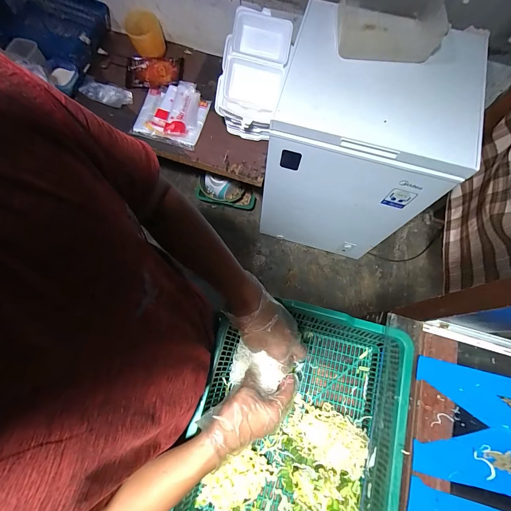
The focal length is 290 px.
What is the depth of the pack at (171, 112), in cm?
108.4
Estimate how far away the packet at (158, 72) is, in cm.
112.3
